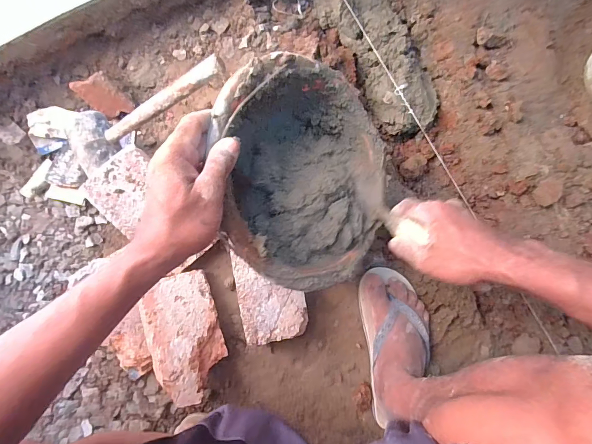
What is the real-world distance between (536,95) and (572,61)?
118 millimetres

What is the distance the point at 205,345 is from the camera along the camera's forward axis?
21.04 inches

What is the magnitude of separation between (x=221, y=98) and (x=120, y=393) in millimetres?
523

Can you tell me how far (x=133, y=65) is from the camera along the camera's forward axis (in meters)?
0.61

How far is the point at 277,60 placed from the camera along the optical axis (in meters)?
0.36

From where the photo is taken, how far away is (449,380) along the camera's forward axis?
1.266ft

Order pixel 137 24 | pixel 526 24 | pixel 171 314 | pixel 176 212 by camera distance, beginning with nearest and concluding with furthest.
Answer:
pixel 176 212 < pixel 171 314 < pixel 137 24 < pixel 526 24

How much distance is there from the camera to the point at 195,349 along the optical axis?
0.52 m

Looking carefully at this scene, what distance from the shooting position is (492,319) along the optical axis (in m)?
0.67

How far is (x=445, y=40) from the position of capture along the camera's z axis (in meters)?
0.63

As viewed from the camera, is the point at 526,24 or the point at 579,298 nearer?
the point at 579,298

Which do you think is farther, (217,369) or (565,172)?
(565,172)

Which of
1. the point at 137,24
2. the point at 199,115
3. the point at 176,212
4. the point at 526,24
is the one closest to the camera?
the point at 176,212

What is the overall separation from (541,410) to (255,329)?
15.48 inches

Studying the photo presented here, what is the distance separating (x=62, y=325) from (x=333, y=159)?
1.089 ft

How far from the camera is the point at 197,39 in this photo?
624 millimetres

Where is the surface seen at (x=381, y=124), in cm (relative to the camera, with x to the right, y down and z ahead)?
(16.1, -18.4, 66.8)

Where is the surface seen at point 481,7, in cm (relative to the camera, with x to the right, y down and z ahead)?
(33.4, -38.6, 63.5)

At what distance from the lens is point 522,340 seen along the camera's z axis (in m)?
0.64

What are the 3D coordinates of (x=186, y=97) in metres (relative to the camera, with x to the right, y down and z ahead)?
(-0.157, -0.179, 0.505)

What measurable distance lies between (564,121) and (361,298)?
54.6 centimetres

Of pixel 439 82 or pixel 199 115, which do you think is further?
pixel 439 82

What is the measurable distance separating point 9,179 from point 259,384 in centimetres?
55.5
